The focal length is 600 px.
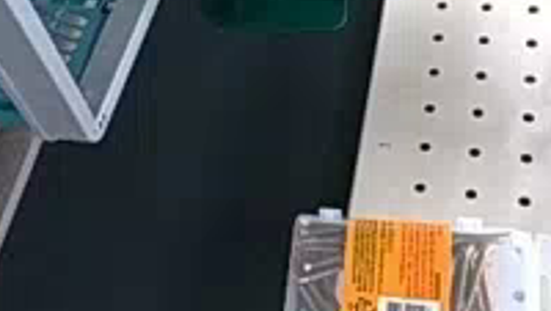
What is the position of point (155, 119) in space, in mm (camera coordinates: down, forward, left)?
(-29, 477, 98)

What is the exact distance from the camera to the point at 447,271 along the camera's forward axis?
268mm

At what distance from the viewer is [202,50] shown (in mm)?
501

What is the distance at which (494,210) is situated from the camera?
37.9 centimetres

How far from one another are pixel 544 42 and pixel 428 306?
0.803ft

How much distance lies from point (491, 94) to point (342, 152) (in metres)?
0.101

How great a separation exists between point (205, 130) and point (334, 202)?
0.116m

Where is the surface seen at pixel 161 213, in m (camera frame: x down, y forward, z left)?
(0.043, 0.438, 0.086)

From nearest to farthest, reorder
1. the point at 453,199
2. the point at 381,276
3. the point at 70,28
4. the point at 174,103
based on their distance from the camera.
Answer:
the point at 381,276 → the point at 70,28 → the point at 453,199 → the point at 174,103

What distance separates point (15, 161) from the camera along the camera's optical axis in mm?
460

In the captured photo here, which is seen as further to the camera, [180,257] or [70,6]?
[180,257]

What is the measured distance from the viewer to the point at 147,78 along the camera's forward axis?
497 millimetres

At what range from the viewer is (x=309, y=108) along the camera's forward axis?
461 mm

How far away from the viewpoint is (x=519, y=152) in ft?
1.294

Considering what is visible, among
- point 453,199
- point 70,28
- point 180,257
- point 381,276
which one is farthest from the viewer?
point 180,257

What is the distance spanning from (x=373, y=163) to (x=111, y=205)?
19.6 cm

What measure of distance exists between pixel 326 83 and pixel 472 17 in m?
0.108

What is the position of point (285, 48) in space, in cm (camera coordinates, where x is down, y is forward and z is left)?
(-8.6, 49.1, -0.5)

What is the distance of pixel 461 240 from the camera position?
27.6 centimetres

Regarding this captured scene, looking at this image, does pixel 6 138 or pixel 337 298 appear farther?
pixel 6 138

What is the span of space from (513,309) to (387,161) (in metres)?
0.148

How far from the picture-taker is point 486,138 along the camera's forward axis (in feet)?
1.317

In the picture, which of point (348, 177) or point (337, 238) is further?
point (348, 177)
